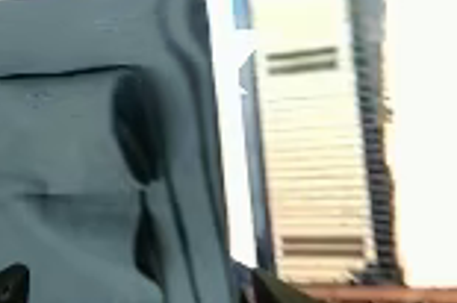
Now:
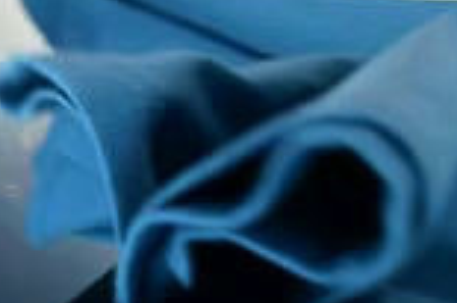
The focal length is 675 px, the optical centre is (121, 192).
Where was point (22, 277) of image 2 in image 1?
out of view
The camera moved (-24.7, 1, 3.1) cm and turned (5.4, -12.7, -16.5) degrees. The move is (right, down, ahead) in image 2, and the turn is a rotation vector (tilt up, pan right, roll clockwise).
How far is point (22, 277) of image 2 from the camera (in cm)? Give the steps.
Same point in image 1: out of view, so can't triangulate
Estimated depth ≈ 53.2 cm
